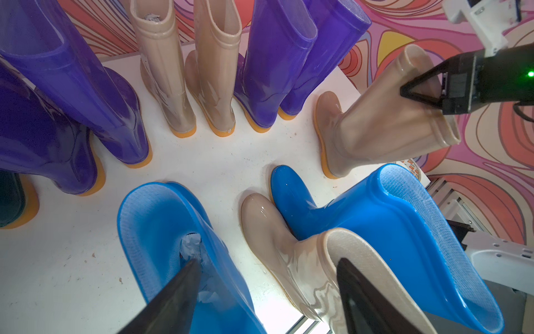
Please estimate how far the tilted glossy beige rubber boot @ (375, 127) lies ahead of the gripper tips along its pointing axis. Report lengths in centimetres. 29.3 centimetres
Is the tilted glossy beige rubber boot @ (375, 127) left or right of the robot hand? right
